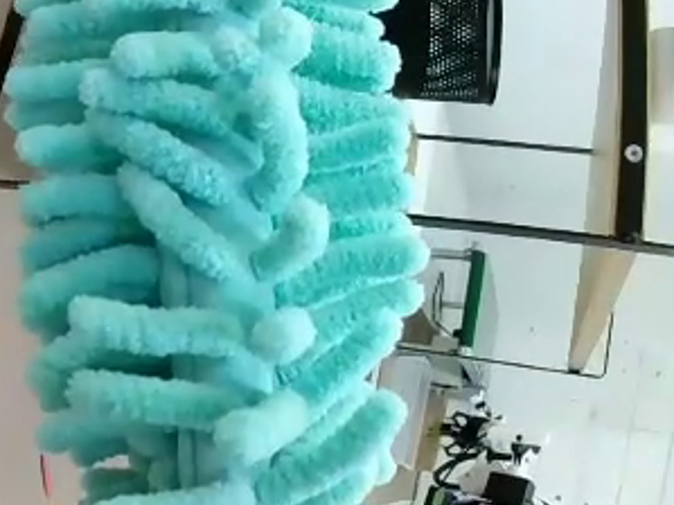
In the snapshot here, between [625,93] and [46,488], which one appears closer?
[625,93]

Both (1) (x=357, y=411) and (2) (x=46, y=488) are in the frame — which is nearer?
(1) (x=357, y=411)

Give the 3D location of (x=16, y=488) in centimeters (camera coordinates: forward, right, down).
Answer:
(48.2, -20.2, 15.4)

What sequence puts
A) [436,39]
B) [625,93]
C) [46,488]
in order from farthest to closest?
1. [46,488]
2. [436,39]
3. [625,93]

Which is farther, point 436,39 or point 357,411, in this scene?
point 436,39

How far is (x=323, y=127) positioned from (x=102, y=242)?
0.039 m

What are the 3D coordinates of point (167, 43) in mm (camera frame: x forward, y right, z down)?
(110, -23, -29)

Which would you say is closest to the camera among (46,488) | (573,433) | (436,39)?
(436,39)

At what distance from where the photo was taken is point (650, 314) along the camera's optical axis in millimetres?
3653

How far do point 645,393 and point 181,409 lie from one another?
12.494ft

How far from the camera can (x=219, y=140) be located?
0.114 meters

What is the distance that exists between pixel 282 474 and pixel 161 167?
0.047m

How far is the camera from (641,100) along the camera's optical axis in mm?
339

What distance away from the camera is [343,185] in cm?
13.0

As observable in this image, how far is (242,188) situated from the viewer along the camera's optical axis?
0.114 m

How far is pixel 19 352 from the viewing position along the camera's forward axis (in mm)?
472

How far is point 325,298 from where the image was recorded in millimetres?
125

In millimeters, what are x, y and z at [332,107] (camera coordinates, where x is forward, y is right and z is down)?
(129, 0, -23)

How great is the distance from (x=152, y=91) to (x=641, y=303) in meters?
3.856

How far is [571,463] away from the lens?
3.590 m

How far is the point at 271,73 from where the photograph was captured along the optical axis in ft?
0.373

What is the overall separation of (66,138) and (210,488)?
5.5 cm

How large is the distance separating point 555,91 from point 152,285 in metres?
3.028
